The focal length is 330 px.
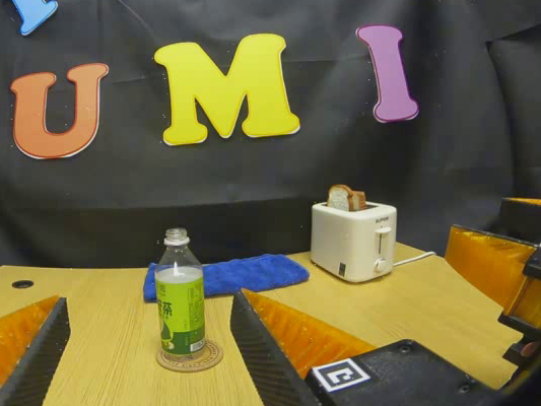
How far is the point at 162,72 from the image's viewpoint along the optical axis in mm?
723

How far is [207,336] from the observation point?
43.7 centimetres

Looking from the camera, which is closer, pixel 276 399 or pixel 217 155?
pixel 276 399

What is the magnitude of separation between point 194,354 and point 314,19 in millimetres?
914

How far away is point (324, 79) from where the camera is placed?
2.586 ft

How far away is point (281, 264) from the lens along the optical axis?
0.70 meters

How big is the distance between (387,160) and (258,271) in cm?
46.8

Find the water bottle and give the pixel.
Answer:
(182, 297)

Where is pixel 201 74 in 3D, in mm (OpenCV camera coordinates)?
(-155, -361, 736)

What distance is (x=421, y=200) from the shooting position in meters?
0.84

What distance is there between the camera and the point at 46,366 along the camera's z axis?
8.5 centimetres

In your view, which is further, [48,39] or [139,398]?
[48,39]

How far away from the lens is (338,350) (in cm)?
10.4

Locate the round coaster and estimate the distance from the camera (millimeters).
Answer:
(190, 358), 363 millimeters

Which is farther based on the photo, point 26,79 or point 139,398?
point 26,79

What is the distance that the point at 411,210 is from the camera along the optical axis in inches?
33.51

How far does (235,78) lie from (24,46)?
2.186 feet

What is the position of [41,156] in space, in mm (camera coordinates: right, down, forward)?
(-571, -127, 660)

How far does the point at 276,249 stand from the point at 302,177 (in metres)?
0.21
